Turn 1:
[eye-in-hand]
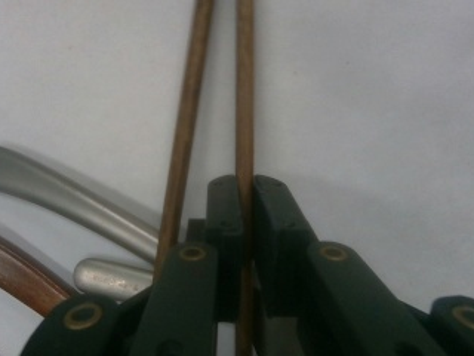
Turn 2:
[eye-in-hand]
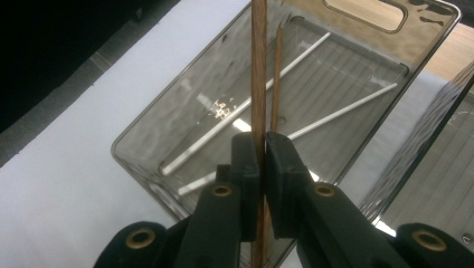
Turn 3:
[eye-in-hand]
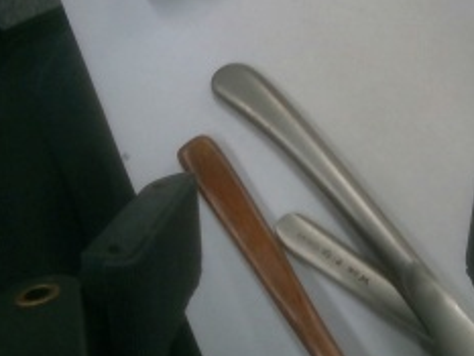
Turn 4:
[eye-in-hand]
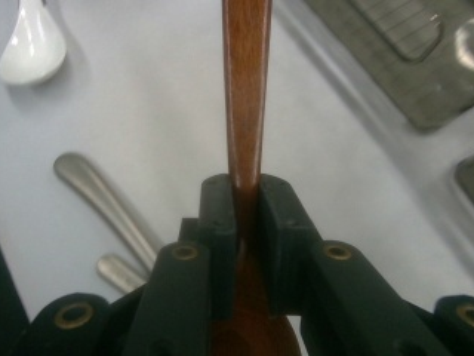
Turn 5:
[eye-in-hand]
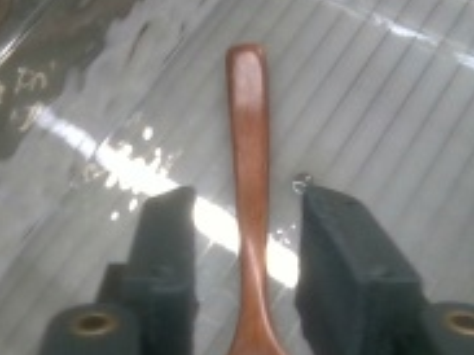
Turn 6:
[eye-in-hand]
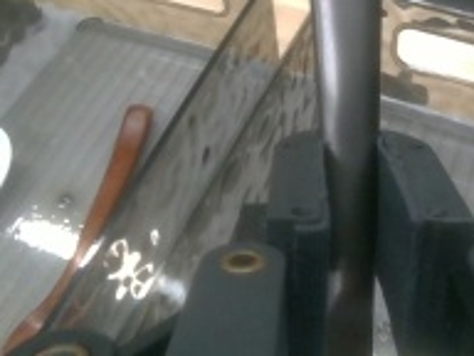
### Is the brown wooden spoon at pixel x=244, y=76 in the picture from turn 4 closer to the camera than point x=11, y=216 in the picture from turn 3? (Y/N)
Y.

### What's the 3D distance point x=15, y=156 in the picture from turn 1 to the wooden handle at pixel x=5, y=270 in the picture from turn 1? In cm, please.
4.6

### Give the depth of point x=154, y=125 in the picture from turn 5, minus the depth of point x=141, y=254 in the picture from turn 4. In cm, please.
4.8

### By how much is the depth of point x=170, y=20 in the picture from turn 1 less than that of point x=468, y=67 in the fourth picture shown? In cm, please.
2.0

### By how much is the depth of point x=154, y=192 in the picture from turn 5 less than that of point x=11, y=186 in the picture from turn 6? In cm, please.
10.2

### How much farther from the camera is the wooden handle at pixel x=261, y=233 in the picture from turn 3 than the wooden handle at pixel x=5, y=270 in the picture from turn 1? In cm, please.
4.2

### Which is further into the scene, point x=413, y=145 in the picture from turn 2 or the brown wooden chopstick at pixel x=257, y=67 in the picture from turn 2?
point x=413, y=145 in the picture from turn 2

